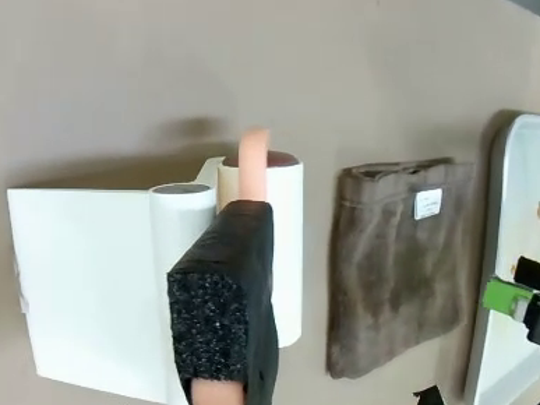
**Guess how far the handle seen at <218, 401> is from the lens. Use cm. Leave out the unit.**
13.4

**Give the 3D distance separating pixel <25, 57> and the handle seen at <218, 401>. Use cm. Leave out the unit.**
18.8

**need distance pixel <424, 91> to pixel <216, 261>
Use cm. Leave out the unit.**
33.0

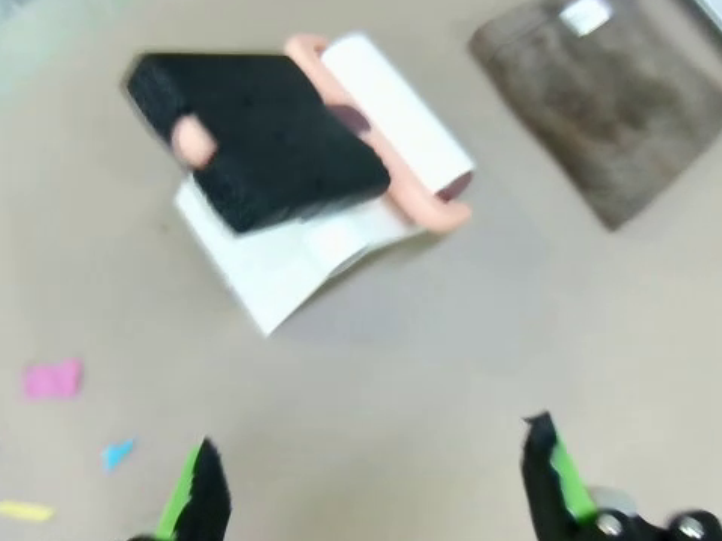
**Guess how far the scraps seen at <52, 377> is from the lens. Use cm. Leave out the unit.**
30.5

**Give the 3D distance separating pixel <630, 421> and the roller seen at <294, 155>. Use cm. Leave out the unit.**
27.1

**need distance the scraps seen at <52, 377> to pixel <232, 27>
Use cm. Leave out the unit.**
26.5

